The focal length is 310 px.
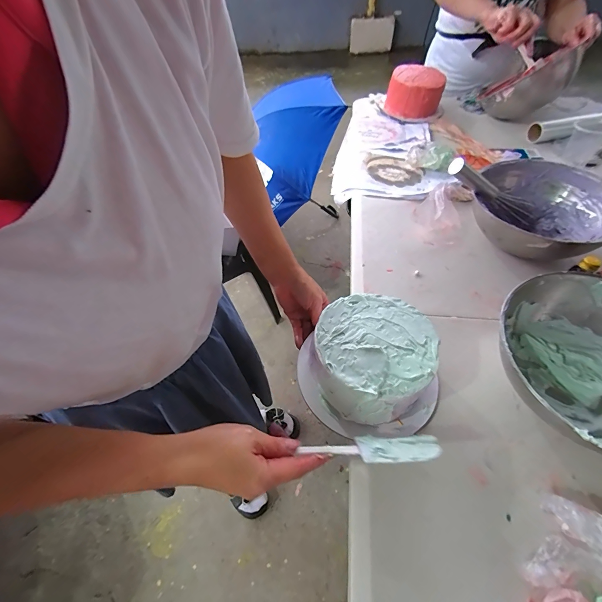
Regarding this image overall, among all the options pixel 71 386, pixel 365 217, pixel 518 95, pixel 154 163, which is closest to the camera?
pixel 154 163

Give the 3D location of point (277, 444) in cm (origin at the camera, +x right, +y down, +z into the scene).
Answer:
(-2.2, 13.8, 29.5)

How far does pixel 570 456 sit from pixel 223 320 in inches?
20.04

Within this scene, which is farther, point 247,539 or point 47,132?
point 247,539

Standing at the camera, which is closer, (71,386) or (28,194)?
(28,194)

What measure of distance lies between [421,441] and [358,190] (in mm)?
560

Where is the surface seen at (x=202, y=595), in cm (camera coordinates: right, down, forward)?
(-27.7, 83.2, 86.9)

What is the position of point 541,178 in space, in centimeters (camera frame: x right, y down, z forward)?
(48.6, -24.7, 62.1)

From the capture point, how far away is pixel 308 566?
2.894ft

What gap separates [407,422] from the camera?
1.305 ft

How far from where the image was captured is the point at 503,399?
421 millimetres

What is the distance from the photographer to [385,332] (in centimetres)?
38.2

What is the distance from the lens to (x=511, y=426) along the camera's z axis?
399 millimetres

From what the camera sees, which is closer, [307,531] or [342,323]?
[342,323]

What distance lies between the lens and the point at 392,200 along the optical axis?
2.271ft

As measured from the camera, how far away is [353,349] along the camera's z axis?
1.200ft

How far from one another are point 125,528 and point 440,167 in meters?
1.41

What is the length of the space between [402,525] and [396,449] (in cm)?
10.2

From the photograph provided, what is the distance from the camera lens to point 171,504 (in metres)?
1.02

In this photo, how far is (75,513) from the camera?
101.6 cm

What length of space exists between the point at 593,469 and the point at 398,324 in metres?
0.28

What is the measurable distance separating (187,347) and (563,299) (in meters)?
0.52

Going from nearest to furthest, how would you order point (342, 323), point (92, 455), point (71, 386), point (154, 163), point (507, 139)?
point (154, 163) → point (71, 386) → point (92, 455) → point (342, 323) → point (507, 139)
